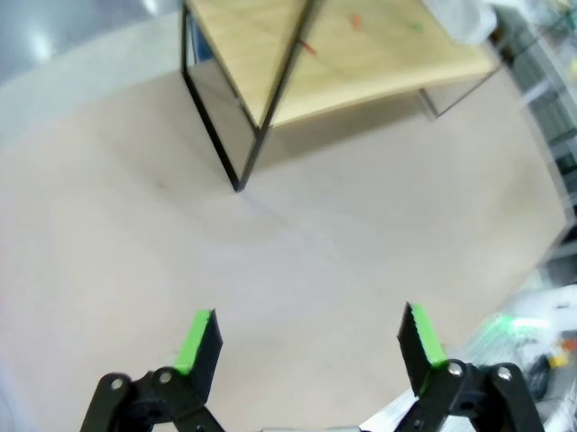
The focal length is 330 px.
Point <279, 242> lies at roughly 0.431 m from the camera.
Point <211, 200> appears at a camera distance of 0.417 m.
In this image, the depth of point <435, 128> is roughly 0.558 m.
